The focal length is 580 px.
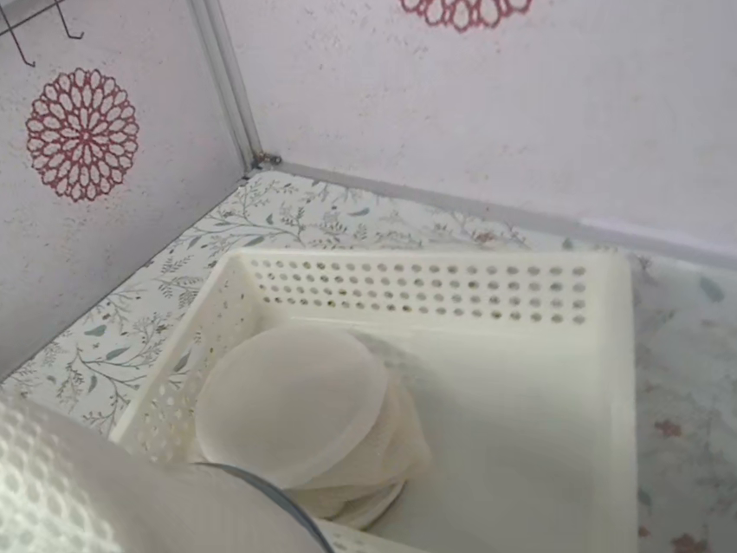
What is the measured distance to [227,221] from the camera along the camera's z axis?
0.80m

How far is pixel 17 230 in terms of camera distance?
2.235 ft

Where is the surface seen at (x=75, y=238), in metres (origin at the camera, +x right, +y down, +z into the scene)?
(-0.413, -0.050, 0.751)

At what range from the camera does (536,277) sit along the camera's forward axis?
1.714 ft

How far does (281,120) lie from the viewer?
881 millimetres

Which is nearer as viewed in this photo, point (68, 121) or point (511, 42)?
point (511, 42)

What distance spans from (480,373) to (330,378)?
0.13m

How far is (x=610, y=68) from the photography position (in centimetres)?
59.7

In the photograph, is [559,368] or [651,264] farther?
[651,264]

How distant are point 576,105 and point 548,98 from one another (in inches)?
0.98

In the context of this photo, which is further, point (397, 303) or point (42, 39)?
point (42, 39)

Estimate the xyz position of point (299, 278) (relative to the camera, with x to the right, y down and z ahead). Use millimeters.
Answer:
(-72, 2, 587)

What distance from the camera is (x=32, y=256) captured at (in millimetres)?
706

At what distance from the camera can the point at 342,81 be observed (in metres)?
0.77

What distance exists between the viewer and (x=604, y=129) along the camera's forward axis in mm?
631

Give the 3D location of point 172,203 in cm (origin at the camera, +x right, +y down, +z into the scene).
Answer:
(-30.6, -10.8, 87.0)

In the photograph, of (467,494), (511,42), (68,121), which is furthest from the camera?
(68,121)

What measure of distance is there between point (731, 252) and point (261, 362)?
40.9 cm

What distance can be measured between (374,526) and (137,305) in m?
0.41

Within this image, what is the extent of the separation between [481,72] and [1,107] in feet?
1.82

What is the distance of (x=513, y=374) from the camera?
1.741 feet

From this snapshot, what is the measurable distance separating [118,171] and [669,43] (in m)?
0.63

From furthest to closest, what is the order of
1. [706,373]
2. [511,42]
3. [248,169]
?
[248,169]
[511,42]
[706,373]
